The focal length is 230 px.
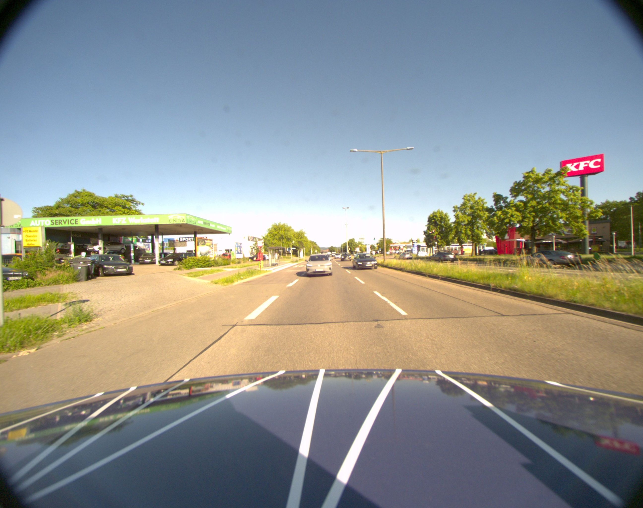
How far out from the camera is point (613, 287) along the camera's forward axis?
19.5 ft

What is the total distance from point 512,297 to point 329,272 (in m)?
11.2

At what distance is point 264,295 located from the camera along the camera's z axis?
969cm

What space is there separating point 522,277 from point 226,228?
114 feet

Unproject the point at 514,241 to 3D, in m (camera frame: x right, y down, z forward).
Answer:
(39.34, -2.97, 46.42)

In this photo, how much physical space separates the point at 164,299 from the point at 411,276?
41.6ft

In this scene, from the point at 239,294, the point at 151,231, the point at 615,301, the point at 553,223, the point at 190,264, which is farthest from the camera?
the point at 151,231

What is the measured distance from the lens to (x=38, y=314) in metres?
6.98

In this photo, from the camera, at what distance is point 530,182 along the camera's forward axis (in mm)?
28601

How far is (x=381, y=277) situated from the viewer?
1428 cm

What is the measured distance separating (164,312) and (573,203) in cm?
3696

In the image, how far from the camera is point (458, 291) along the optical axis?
852cm

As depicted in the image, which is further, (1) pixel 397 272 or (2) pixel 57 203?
(2) pixel 57 203

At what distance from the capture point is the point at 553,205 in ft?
83.5

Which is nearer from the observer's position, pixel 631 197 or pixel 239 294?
pixel 239 294

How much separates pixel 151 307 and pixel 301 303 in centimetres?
520

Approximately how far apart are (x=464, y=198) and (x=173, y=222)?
4733 centimetres

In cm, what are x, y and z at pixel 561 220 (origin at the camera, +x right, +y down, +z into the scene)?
(3011, -457, 2844)

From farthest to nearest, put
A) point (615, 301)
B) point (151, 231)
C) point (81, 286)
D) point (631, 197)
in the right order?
point (631, 197) > point (151, 231) > point (81, 286) > point (615, 301)

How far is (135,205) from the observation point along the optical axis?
161 feet

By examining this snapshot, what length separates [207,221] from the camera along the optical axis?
94.7 feet

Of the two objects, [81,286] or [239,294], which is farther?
[81,286]

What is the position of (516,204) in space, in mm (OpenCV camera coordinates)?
(24845, -6637, 28971)
